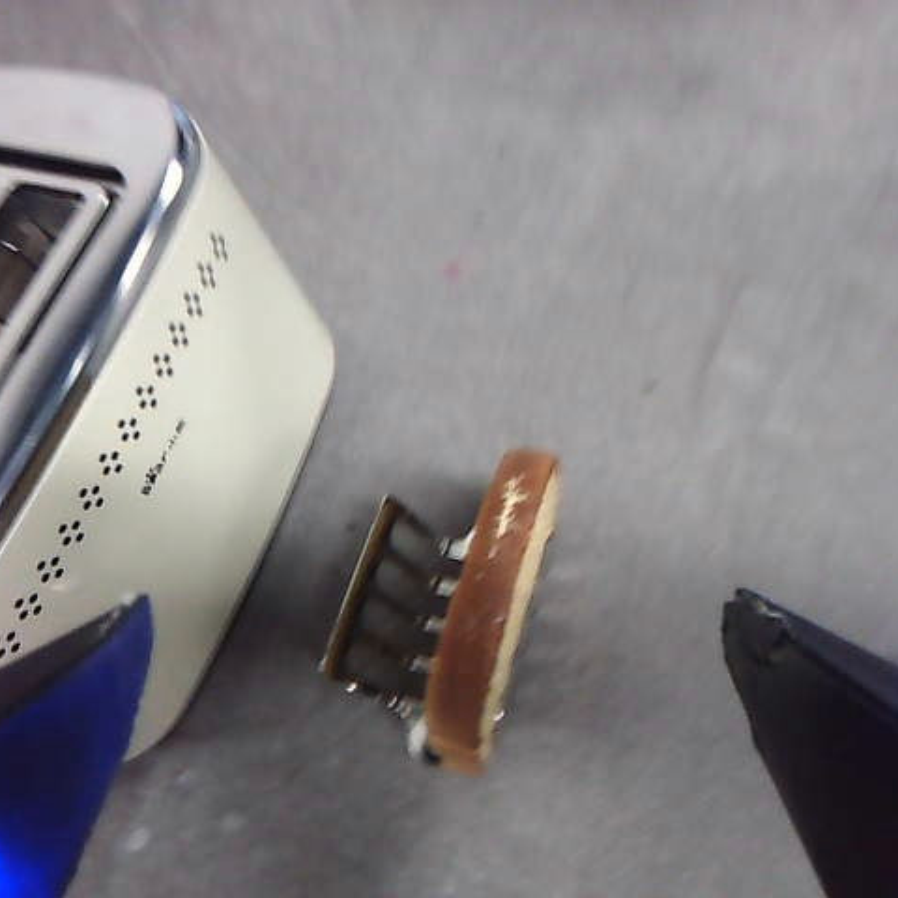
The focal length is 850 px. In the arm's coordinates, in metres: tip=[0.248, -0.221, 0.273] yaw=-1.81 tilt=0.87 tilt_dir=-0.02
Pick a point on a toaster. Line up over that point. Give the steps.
Toaster: pixel (81, 360)
Where the gripper would land: (605, 792)
Offset right in the image ~ -0.140 m
Offset up in the image ~ 0.119 m
Image right, in the arm's axes = (cos(yaw), sin(yaw)) = (cos(-1.81), sin(-1.81)) = (-0.237, -0.972)
Image up, in the arm's axes = (-sin(yaw), cos(yaw)) = (0.972, -0.237)
Move = offset right * image right + offset up * image up = -0.140 * (-0.237, -0.972) + 0.119 * (0.972, -0.237) = (0.149, 0.108) m
New position = tip + move = (0.248, -0.221) + (0.149, 0.108) = (0.397, -0.113) m
Length of the move = sqrt(0.149**2 + 0.108**2) = 0.184 m
Already lined up (within 0.02 m)? 0.184 >= 0.02, so no
